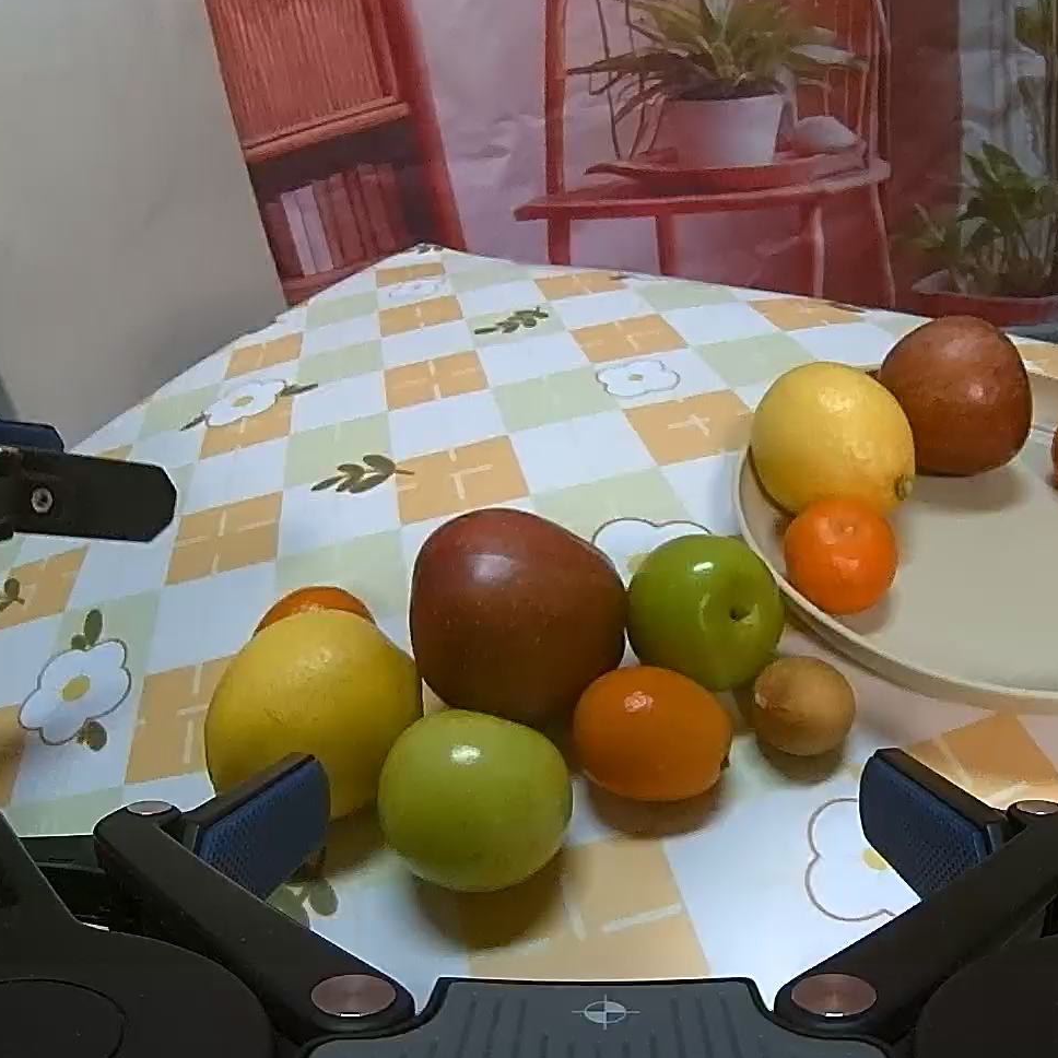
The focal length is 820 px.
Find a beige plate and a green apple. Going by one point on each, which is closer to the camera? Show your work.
Beige plate: at (1030, 597), depth ≈ 24.7 cm
Green apple: at (702, 602), depth ≈ 21.7 cm
Comparison: 21.7 < 24.7
Closer: green apple
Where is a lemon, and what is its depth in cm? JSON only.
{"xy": [830, 435], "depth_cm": 25.8}
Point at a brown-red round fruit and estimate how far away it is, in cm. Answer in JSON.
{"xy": [957, 375], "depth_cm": 26.5}
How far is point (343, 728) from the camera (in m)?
0.193
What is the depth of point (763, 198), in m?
0.882
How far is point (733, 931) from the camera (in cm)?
18.2
